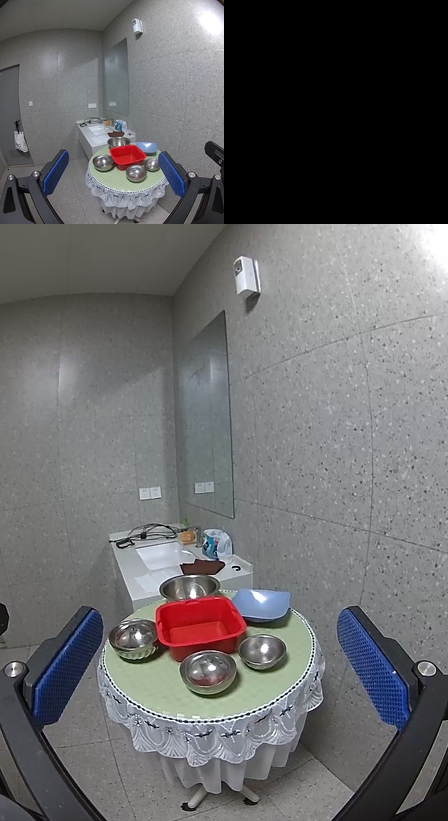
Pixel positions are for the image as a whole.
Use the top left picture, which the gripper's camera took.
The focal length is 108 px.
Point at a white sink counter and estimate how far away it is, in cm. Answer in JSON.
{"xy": [92, 135], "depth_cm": 149.0}
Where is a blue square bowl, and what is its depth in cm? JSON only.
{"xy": [147, 147], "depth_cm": 85.5}
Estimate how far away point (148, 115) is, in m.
1.164
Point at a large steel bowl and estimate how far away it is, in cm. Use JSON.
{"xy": [119, 141], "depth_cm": 98.6}
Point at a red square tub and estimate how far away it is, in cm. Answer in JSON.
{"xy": [127, 156], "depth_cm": 83.8}
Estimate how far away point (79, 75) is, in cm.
194.1
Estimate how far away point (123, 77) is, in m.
1.462
